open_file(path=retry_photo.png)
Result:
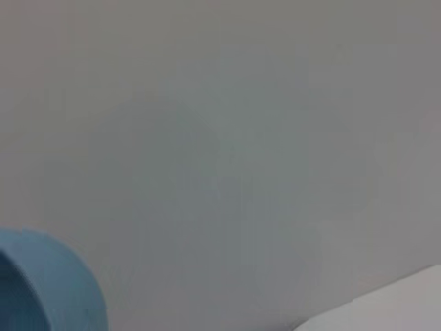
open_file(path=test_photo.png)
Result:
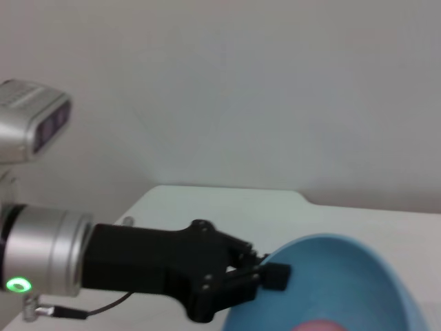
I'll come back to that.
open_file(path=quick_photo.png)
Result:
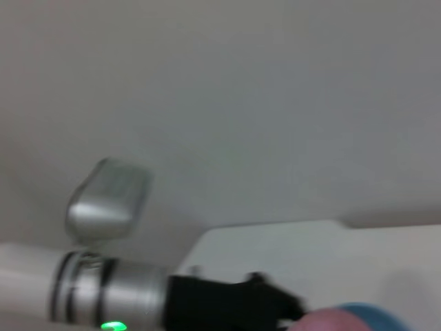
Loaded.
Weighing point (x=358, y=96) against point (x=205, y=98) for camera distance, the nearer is point (x=358, y=96).
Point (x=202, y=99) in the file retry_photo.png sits 45.6 centimetres from the camera.
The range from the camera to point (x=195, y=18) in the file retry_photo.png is 43.8 centimetres.
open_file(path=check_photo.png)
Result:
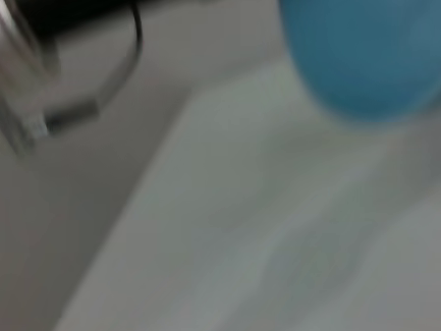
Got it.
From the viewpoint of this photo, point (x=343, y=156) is 44.4 centimetres away.
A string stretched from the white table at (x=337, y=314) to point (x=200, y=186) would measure 25.1 centimetres.
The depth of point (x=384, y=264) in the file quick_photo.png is 53.4 centimetres.
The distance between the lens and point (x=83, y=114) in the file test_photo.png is 74.8 centimetres.
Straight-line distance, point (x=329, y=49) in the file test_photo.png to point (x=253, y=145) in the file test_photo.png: 18.3 centimetres.
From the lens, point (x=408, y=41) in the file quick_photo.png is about 38.0 centimetres away.
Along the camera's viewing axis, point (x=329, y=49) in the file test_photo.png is 47.8 centimetres out.
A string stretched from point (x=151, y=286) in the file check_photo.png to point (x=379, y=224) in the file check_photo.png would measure 25.1 centimetres.
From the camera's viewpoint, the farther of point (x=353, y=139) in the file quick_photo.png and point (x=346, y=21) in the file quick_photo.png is point (x=353, y=139) in the file quick_photo.png.
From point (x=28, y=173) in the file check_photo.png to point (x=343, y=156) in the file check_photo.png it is 55.6 centimetres.
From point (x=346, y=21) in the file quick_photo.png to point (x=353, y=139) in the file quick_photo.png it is 16.2 centimetres.
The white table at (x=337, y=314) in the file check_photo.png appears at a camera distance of 36.6 centimetres.
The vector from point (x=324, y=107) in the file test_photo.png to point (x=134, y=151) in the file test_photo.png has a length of 36.9 centimetres.
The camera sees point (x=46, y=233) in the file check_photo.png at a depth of 90.6 centimetres.
